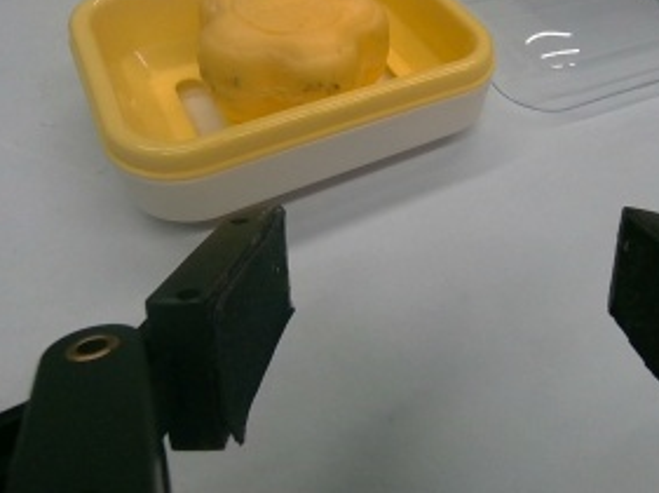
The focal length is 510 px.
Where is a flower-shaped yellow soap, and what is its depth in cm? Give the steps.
Position in the image: (291, 48)
Edge pixels: (200, 60), (380, 8)
Size in pixels = √((380 - 200)² + (60 - 8)²) = 187 px
Real size ≈ 6.1 cm
Distance = focal length × real size / size in pixels = 510 × 6.1 / 187 = 16.6 cm
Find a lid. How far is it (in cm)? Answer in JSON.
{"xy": [610, 19], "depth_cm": 26.4}
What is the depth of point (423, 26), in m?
0.20
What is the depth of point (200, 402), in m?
0.07
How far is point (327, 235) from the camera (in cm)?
16.5
